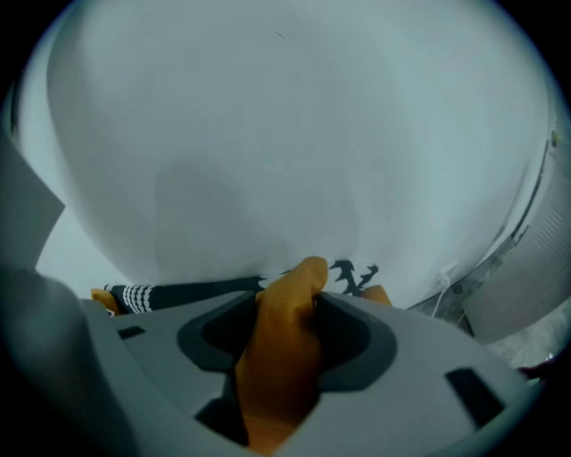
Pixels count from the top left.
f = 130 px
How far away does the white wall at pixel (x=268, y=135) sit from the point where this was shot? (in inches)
4.0 in

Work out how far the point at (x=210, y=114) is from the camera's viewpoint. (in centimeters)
8.6 cm

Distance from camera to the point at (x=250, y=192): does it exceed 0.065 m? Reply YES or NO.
YES

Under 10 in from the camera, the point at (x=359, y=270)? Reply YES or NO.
YES

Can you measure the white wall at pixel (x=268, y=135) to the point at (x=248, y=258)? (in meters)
0.144 m

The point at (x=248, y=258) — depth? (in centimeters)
17.3 cm

